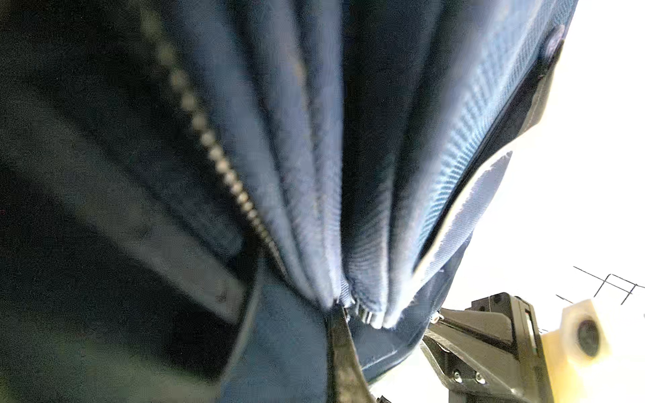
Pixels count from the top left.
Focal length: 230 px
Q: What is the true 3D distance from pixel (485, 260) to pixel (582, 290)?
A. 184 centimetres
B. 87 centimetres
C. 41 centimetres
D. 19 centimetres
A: D. 19 centimetres
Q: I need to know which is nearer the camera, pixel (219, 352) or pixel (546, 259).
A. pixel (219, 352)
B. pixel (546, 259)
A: A. pixel (219, 352)
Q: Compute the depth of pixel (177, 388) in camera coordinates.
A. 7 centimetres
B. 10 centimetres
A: A. 7 centimetres
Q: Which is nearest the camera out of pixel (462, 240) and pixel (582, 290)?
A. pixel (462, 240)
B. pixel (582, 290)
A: A. pixel (462, 240)
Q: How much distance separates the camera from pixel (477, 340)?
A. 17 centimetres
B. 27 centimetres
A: A. 17 centimetres
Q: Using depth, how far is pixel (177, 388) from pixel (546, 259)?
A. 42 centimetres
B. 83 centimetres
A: B. 83 centimetres
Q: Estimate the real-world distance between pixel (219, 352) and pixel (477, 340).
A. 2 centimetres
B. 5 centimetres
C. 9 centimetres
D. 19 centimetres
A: D. 19 centimetres
